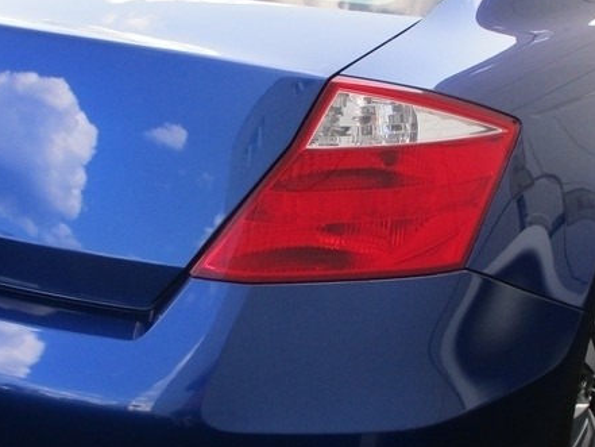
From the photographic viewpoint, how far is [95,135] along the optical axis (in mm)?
1801

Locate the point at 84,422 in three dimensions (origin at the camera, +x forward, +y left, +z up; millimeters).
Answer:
(1739, 320, -298)

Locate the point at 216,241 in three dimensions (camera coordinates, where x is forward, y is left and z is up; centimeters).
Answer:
(174, 12, -3)

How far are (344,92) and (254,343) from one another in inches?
16.2

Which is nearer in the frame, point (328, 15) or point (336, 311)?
point (336, 311)

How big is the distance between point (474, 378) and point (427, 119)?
0.41m

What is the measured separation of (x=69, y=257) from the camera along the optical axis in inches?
70.3

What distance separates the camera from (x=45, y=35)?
6.21ft

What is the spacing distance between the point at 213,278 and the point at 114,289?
17cm

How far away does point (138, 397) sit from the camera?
1718 mm

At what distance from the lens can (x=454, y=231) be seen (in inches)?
70.8

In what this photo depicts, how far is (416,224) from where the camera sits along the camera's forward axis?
69.9 inches

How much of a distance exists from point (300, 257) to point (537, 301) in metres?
0.47

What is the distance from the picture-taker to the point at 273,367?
171 cm

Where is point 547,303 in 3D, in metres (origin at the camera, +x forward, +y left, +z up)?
(1.99, -0.43, -0.14)

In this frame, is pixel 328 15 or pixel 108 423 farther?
pixel 328 15

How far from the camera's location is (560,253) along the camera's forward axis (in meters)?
2.04

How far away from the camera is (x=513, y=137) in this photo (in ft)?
6.34

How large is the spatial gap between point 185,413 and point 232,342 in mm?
127

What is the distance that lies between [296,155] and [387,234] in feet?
0.60
